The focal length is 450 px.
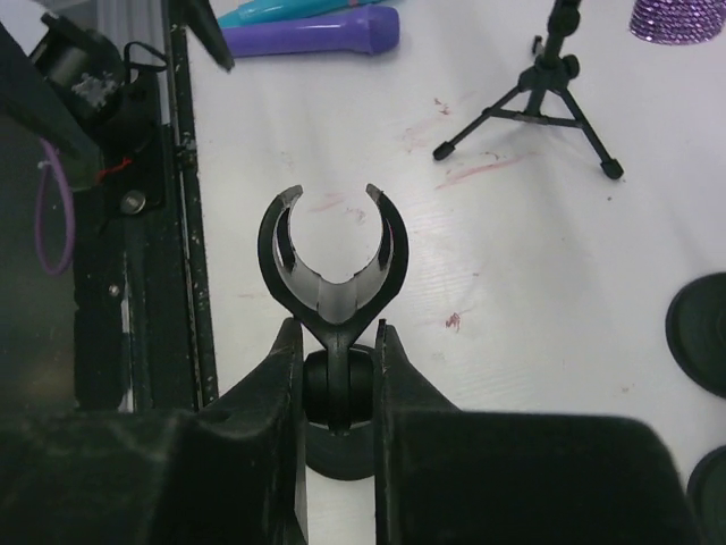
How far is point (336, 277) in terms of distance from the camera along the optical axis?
1.455 ft

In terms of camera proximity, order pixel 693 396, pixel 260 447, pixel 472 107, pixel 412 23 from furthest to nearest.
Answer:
pixel 412 23
pixel 472 107
pixel 693 396
pixel 260 447

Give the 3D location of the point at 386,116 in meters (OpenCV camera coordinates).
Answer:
(0.022, -0.174, 0.489)

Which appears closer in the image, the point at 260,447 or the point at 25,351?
the point at 260,447

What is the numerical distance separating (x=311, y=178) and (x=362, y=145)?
66 millimetres

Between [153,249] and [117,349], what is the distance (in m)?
0.11

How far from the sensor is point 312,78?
0.52 metres

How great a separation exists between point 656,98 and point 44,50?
1.907 feet

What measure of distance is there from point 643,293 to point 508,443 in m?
0.44

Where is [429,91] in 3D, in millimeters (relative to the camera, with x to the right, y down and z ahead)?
(70, -203, 491)

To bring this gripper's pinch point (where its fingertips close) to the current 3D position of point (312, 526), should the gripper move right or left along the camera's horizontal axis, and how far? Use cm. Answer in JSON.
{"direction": "left", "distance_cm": 4.0}

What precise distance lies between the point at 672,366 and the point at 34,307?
25.01 inches

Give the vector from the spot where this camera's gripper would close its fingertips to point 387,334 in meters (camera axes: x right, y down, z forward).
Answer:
(0.012, -0.002, -0.016)

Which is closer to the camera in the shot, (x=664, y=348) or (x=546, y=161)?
(x=664, y=348)

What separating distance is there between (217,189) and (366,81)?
0.686 ft

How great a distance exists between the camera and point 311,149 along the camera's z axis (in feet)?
1.61

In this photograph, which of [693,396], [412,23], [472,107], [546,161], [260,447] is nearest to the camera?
[260,447]

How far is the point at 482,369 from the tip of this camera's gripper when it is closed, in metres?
0.28

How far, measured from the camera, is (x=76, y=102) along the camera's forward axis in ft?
1.34

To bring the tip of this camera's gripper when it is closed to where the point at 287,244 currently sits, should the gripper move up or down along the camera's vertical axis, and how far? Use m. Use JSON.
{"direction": "up", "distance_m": 0.030}

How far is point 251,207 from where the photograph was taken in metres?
0.48

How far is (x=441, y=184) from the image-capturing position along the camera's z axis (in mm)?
457

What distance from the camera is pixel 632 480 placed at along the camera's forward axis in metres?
0.03

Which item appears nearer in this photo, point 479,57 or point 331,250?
point 331,250

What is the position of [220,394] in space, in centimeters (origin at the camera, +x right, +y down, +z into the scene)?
(-13.9, 11.4, 42.5)

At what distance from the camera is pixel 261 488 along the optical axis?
0.225 feet

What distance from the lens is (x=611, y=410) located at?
375 millimetres
